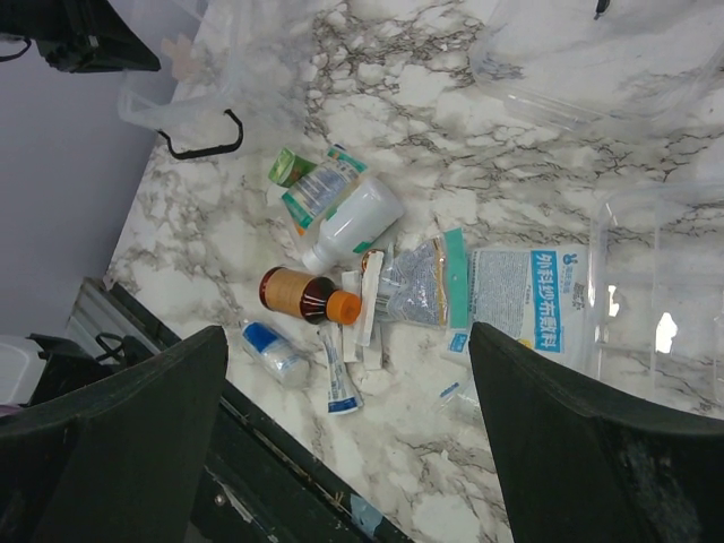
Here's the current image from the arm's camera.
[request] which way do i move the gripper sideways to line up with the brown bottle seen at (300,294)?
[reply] Left
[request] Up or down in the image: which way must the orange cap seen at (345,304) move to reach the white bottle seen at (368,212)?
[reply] Up
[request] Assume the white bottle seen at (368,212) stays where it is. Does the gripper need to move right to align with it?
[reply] Yes
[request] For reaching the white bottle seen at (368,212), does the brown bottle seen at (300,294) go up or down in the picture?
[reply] Up
